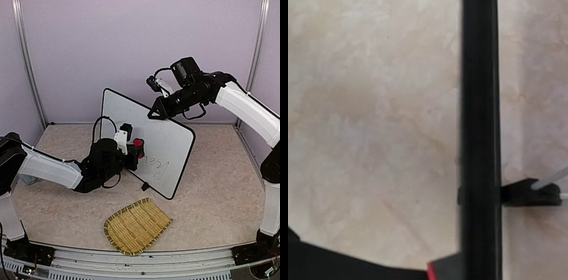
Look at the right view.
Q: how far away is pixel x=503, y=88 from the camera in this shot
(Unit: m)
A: approx. 0.426 meters
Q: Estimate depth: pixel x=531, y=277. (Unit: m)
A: approx. 0.371 meters
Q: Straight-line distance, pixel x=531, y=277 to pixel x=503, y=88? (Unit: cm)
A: approx. 15.2 centimeters
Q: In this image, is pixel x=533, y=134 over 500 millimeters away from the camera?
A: no
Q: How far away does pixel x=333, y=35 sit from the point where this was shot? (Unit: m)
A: approx. 0.508 meters
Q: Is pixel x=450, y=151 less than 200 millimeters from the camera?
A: no
